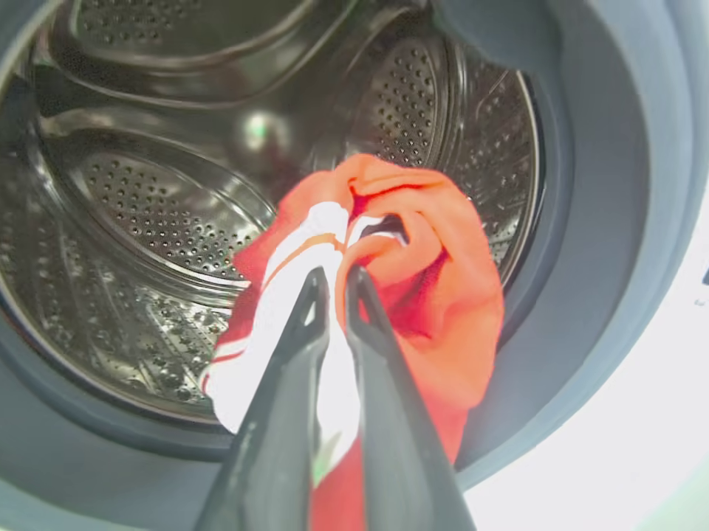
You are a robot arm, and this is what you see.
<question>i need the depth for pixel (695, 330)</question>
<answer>7.6 inches.</answer>
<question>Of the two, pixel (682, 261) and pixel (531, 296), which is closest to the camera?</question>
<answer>Pixel (682, 261).</answer>
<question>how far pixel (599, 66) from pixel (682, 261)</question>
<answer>3.7 inches.</answer>
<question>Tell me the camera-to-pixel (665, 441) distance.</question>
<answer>9.4 inches.</answer>
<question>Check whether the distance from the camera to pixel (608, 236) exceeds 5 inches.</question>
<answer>Yep.</answer>
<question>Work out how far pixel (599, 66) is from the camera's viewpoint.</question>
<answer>5.5 inches.</answer>
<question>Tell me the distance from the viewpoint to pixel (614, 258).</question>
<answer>7.5 inches.</answer>
